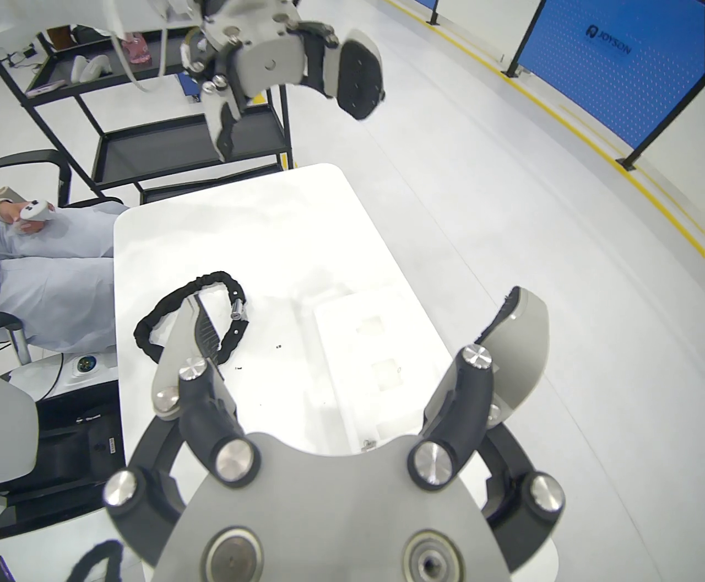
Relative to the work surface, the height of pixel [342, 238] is 0.0 centimeters.
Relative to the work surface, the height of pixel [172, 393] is 42.6 centimeters.
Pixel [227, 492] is 45.1 centimeters above the work surface.
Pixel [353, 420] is 3.6 centimeters above the work surface.
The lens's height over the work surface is 52.2 centimeters.
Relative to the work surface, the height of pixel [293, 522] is 45.4 centimeters.
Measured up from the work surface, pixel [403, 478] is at 45.2 centimeters.
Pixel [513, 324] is 44.5 centimeters above the work surface.
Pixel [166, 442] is 42.7 centimeters above the work surface.
